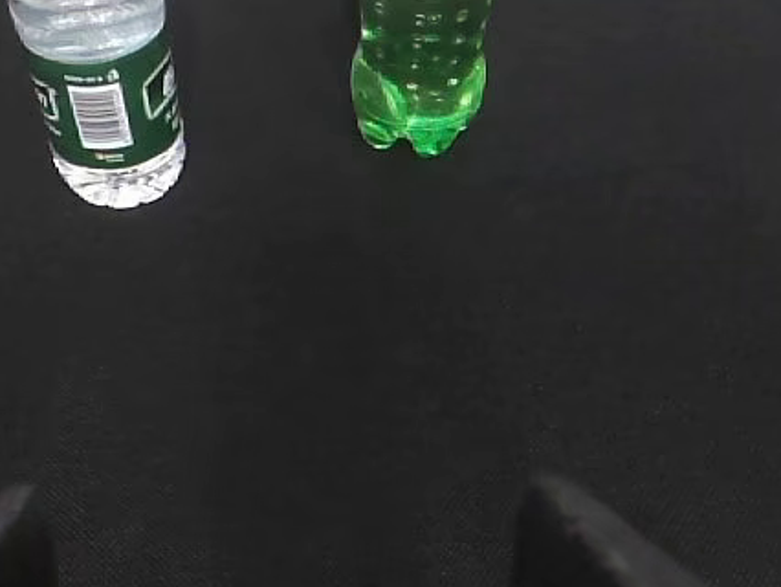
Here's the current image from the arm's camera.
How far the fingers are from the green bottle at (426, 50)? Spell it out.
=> thirty centimetres
